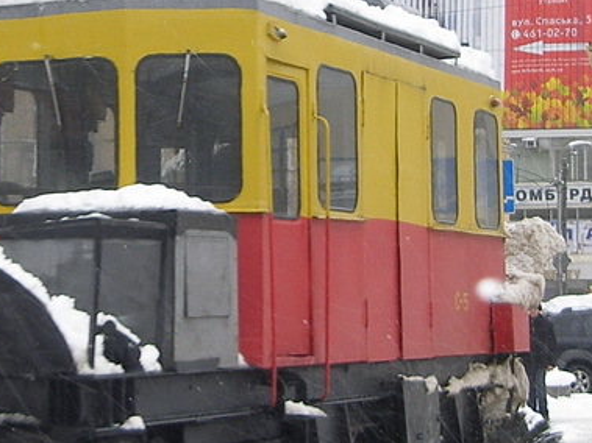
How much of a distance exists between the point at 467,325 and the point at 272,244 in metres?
3.33

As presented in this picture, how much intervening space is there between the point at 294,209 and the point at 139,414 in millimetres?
1630

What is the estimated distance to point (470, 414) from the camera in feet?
35.7

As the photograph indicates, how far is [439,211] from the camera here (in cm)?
1047

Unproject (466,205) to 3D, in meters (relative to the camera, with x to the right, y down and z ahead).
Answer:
(1.15, -0.12, 10.99)

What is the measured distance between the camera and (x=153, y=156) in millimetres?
7828

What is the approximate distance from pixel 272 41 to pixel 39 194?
4.63ft

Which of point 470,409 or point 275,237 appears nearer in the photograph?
point 275,237

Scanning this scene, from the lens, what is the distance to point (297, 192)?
8.29 m

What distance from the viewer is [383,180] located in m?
9.47

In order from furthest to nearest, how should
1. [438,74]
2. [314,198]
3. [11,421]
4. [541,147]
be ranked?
[541,147] → [438,74] → [314,198] → [11,421]

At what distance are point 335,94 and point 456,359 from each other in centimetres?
269

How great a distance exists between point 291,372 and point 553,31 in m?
18.3

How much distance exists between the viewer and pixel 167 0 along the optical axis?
7.94 m

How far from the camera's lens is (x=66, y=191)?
791 cm

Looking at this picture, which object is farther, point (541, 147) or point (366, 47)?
point (541, 147)

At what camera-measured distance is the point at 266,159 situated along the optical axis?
26.0ft

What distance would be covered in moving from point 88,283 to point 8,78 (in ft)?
4.89

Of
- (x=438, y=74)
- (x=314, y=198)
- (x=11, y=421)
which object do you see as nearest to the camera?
(x=11, y=421)

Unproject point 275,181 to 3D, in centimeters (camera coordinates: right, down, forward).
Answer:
(-10, -20, 805)

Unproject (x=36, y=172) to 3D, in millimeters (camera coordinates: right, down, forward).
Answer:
(-1307, -246, 7985)

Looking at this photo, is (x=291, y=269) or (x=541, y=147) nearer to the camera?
(x=291, y=269)

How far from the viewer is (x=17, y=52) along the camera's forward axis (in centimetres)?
805
